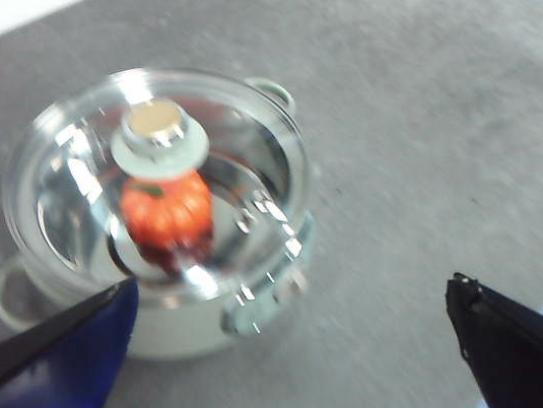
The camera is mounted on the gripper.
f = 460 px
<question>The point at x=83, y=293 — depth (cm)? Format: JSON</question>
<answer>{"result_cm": 32.8}</answer>
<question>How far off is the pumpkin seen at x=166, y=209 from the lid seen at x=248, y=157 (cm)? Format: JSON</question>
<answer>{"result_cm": 11.0}</answer>
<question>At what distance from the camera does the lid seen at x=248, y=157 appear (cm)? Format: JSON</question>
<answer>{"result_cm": 47.1}</answer>
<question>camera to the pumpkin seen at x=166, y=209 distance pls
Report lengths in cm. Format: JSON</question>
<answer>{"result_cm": 40.0}</answer>
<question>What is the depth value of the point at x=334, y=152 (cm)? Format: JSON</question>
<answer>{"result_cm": 57.9}</answer>
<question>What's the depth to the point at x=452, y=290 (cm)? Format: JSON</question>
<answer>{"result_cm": 13.1}</answer>
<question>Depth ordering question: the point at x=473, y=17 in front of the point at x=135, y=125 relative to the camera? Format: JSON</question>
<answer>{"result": false}</answer>
